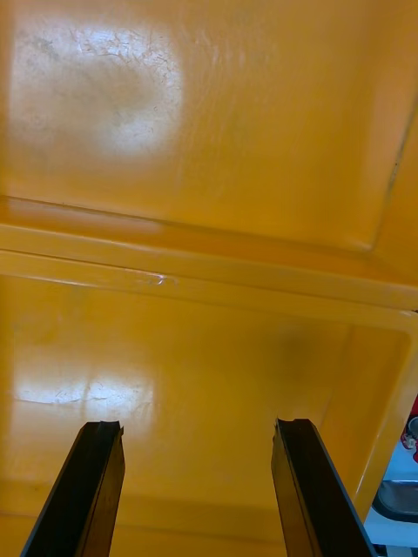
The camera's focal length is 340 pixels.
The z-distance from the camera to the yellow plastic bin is 24.4 centimeters.
